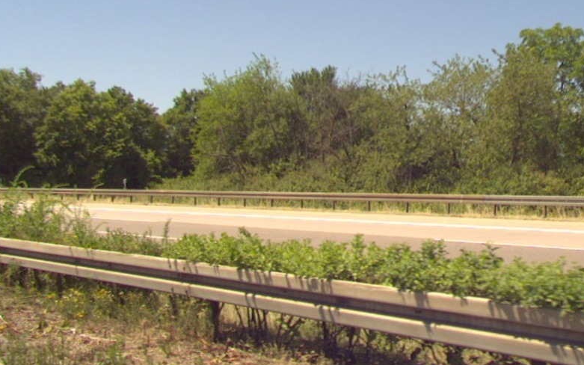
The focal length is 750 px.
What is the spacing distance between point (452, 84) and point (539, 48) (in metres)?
8.01

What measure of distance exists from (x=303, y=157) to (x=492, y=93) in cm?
1411

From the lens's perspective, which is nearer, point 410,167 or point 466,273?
point 466,273

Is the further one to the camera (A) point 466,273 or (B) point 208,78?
(B) point 208,78

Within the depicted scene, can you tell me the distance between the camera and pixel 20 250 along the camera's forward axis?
9.25 m

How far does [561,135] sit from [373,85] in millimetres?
11173

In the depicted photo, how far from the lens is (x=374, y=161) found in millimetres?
39750

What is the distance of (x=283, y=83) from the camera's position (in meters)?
61.2

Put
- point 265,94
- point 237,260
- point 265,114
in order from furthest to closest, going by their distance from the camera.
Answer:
point 265,94 > point 265,114 > point 237,260

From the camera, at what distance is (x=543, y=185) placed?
123ft

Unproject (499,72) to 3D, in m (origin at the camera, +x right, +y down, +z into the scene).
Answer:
(11.84, -6.12, 41.41)

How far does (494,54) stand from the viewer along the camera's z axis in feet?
137

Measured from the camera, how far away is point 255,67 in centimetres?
5328

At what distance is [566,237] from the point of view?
17227mm

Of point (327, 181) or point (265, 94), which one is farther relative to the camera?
point (265, 94)

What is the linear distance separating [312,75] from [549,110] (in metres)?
29.2

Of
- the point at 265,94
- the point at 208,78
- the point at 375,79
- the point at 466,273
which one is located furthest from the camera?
the point at 208,78

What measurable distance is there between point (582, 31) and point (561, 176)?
12951 mm

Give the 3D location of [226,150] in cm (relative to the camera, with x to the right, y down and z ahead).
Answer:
(-425, -207, 5087)

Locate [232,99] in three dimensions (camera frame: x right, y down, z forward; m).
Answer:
(-4.06, -5.84, 54.48)

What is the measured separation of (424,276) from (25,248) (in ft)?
18.9

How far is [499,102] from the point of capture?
4163cm

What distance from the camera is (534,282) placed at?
1039cm
